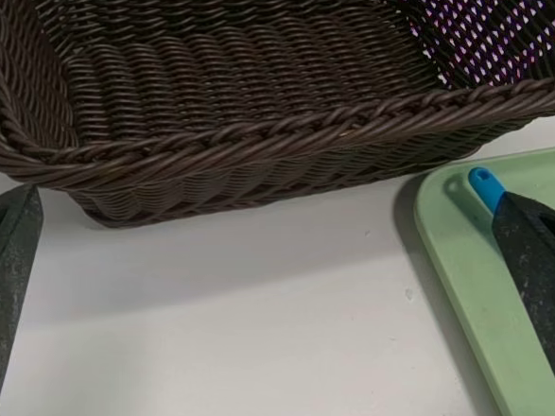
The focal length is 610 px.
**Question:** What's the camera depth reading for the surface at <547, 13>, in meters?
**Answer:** 0.328 m

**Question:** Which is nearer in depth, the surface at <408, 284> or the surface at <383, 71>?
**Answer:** the surface at <408, 284>

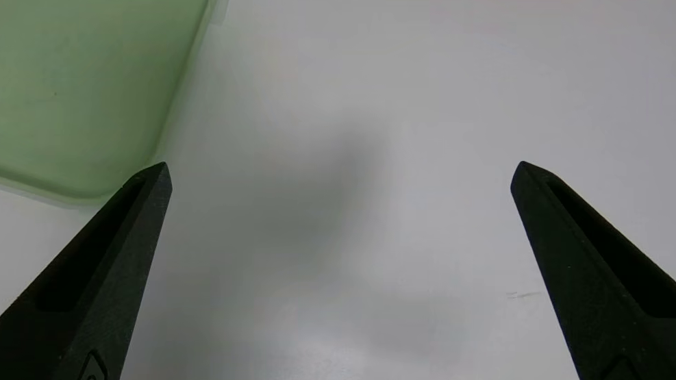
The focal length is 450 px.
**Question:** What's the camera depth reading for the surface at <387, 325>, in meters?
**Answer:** 0.224 m

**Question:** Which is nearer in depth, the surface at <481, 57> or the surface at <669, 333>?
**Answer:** the surface at <669, 333>

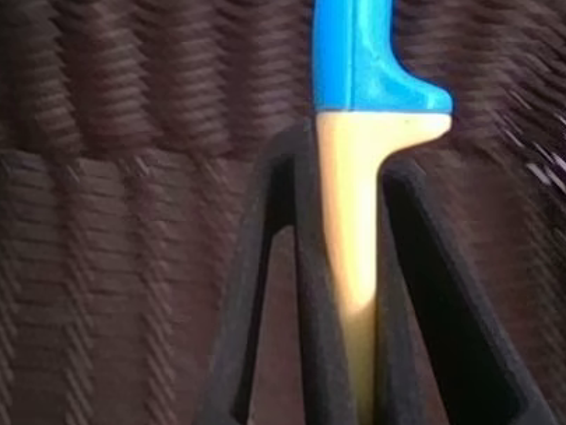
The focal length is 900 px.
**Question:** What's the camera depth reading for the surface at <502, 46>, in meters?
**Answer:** 0.240 m

